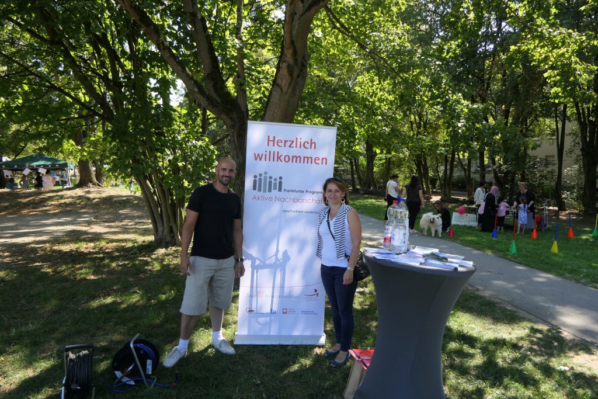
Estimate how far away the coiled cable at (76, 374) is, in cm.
332.2
